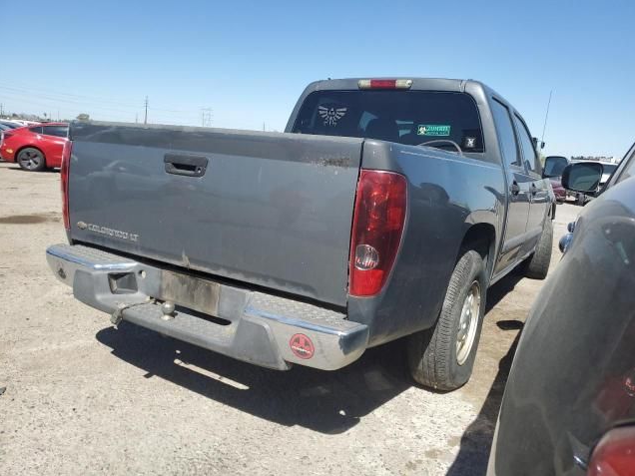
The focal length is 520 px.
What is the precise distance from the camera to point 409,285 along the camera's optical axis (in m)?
2.49

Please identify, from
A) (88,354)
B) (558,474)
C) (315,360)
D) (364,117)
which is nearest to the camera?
(558,474)

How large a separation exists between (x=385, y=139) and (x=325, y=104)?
76cm

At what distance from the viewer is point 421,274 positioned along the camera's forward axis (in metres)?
2.57

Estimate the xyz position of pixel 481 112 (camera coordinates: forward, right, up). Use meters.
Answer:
(3.89, 1.22, 0.94)

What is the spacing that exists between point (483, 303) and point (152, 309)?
220 cm

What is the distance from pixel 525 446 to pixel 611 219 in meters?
0.57

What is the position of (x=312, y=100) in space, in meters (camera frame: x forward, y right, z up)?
(4.75, -0.05, 1.25)

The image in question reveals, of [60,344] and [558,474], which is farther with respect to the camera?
[60,344]

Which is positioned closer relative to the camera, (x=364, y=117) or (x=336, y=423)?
(x=336, y=423)

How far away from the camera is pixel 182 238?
9.14 feet

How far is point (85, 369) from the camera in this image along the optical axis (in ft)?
10.7

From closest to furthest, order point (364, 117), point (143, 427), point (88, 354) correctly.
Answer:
1. point (143, 427)
2. point (88, 354)
3. point (364, 117)

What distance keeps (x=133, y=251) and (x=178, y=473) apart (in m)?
1.29

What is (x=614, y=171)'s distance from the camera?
9.88ft

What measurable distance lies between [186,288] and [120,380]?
835 millimetres

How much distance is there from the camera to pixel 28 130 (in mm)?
16472

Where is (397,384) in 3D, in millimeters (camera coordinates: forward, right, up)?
(3421, 527, -962)

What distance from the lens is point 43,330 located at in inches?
150

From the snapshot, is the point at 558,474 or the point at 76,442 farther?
the point at 76,442

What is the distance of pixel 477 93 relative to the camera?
153 inches

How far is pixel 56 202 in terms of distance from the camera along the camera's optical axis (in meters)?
10.5

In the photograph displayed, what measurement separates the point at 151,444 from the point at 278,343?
0.85 m
